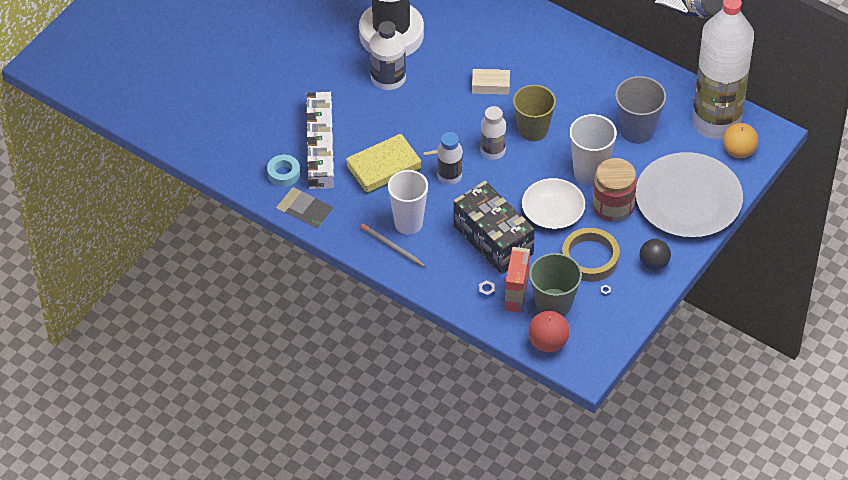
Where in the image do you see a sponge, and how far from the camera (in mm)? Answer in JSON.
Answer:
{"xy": [382, 163], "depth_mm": 4427}

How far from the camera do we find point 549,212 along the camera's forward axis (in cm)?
439.0

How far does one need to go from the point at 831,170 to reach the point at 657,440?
72.4 cm

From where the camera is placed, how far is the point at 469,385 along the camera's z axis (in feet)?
17.146

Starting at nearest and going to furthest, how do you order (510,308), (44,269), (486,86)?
1. (510,308)
2. (486,86)
3. (44,269)

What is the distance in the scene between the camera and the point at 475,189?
4.333 meters

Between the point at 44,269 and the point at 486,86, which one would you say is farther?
the point at 44,269

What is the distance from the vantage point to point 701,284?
5.270 metres

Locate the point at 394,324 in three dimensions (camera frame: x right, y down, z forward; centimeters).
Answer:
(-6.2, 17.7, 531.9)

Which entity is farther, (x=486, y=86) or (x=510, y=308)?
(x=486, y=86)

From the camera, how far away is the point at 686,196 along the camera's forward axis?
14.465ft

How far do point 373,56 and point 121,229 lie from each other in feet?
3.276

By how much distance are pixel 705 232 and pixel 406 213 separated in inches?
20.20

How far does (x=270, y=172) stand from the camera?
14.527 feet

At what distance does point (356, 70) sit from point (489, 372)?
911 millimetres

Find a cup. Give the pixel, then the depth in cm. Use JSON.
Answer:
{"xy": [590, 145], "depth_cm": 443.0}

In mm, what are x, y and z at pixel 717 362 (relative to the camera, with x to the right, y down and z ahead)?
(608, 254, 5256)

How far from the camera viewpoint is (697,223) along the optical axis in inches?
172.18

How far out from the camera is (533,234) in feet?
14.085
